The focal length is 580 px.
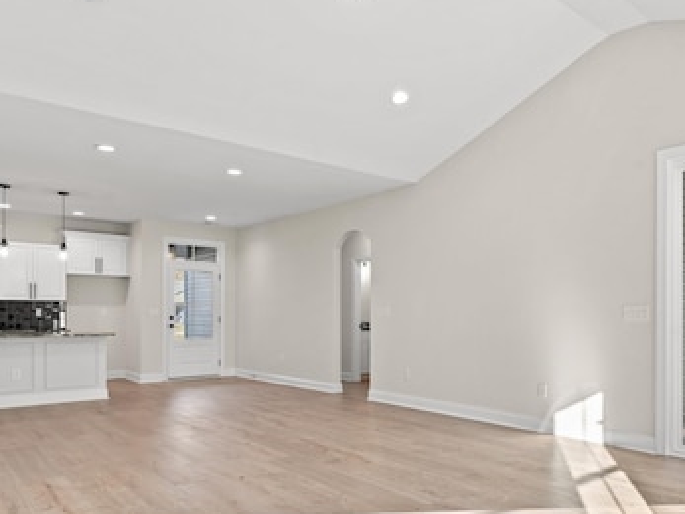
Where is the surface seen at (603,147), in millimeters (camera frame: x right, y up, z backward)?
(2243, 944, -4769)

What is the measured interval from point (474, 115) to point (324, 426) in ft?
11.3

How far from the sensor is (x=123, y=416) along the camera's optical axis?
6.77 meters

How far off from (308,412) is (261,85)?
11.6ft

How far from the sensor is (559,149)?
203 inches

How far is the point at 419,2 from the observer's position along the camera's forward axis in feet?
14.4

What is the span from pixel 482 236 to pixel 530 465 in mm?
2600

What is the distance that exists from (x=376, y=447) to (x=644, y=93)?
3.65 meters

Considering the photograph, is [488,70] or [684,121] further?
[488,70]

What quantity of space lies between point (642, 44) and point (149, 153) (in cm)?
458

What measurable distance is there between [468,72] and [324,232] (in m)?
3.85

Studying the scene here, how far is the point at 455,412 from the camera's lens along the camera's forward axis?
6.04m

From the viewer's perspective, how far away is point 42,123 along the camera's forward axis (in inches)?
208

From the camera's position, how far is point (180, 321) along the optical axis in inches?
408

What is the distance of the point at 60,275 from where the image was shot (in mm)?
9939

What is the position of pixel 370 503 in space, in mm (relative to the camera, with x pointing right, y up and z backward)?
(171, -1468, -3350)

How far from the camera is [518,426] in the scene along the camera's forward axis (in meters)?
5.28

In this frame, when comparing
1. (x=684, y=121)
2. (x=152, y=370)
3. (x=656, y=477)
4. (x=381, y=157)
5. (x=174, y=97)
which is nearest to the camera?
(x=656, y=477)

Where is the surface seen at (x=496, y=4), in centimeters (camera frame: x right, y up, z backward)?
(119, 190, -445)

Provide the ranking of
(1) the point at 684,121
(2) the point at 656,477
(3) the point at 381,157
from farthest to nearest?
(3) the point at 381,157
(1) the point at 684,121
(2) the point at 656,477

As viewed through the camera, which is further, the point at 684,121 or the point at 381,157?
the point at 381,157

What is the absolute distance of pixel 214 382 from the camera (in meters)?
9.76

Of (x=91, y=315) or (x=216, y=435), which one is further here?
(x=91, y=315)
